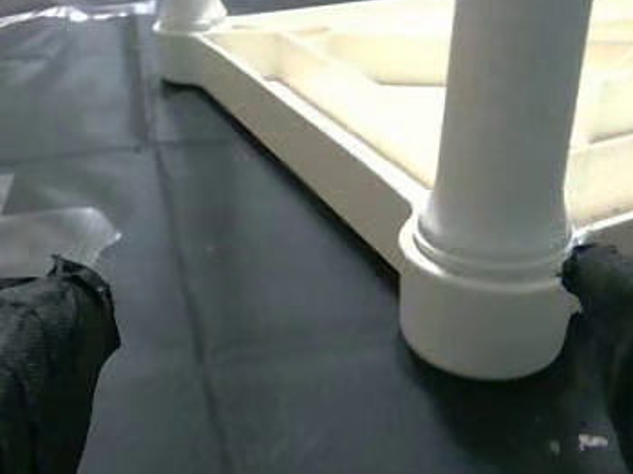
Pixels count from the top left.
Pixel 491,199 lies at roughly 21.2 centimetres from the camera.
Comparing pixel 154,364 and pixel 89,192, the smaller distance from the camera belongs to pixel 154,364.
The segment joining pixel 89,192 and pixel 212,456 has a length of 18.9 centimetres.
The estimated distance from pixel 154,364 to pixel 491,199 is 12.0 centimetres.
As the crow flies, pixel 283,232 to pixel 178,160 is 10.0 centimetres.
